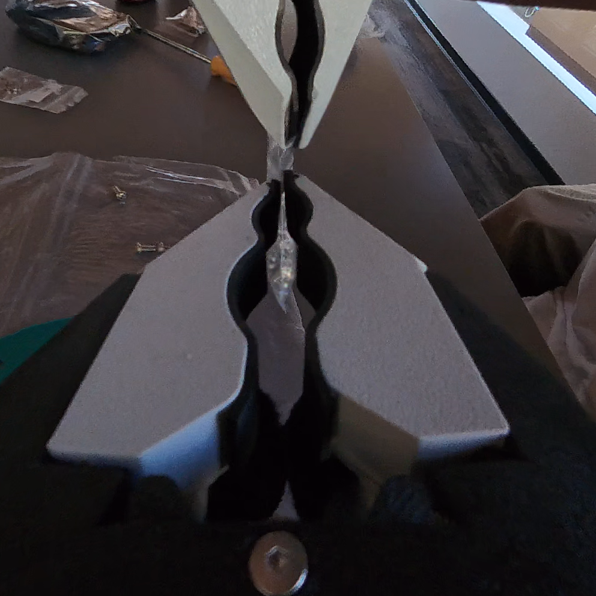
1. I'd like the distance from the camera to point (544, 232). Tell me briefly.
It's 52.6cm away.
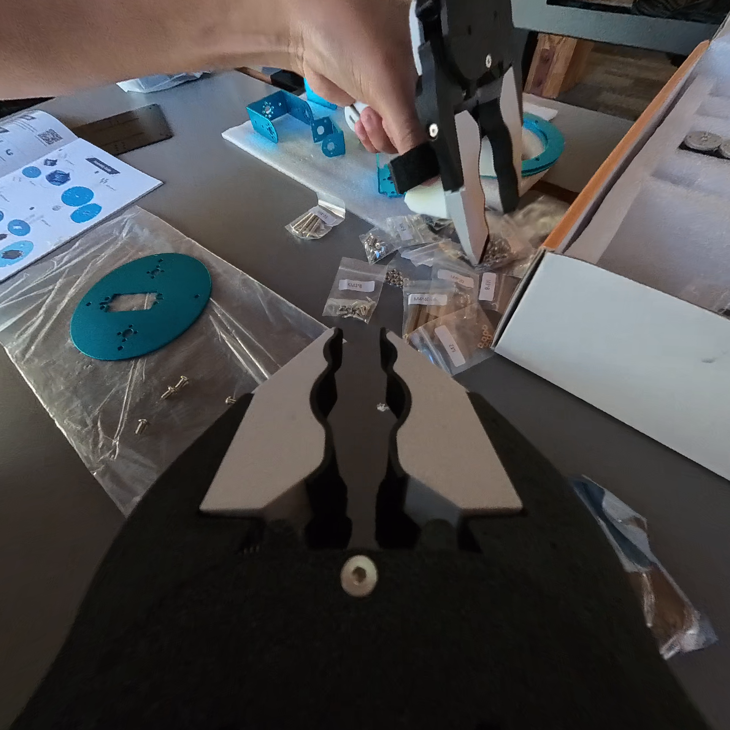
2. I'd like the distance from the camera to point (51, 193). Tell me briefly.
It's 37.1cm away.
